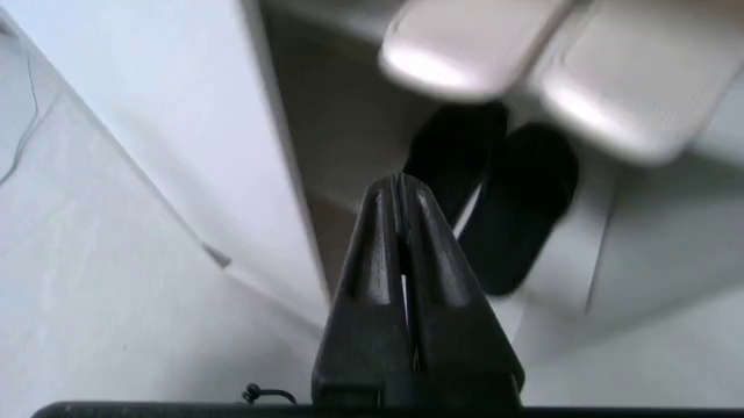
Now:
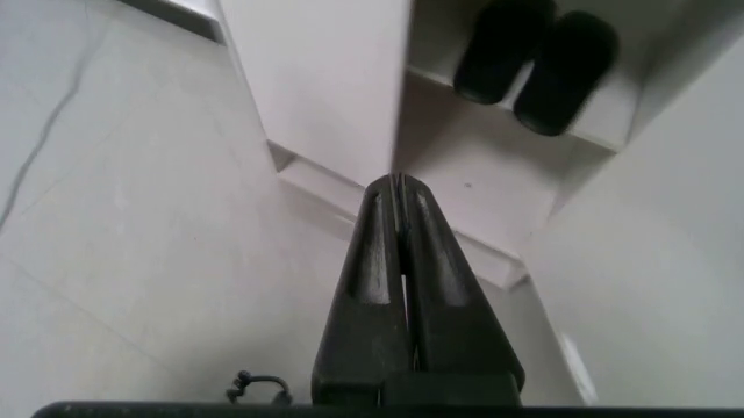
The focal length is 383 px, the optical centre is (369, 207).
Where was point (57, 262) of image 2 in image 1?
out of view
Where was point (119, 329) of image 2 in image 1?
out of view
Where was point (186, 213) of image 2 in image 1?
[120, 308]
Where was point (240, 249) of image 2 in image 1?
[175, 353]
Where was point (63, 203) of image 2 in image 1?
out of view
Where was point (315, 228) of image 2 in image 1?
[261, 329]
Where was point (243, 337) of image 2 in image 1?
out of view
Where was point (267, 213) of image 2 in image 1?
[209, 309]
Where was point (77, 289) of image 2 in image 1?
out of view
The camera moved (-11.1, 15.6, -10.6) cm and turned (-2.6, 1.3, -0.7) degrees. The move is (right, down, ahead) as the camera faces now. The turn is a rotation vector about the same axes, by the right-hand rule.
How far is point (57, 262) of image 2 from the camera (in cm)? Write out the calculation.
Match in image 1: out of view, so can't triangulate
Estimated depth ≈ 87.0 cm
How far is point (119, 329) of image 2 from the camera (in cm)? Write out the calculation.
Match in image 1: out of view, so can't triangulate
Estimated depth ≈ 80.1 cm
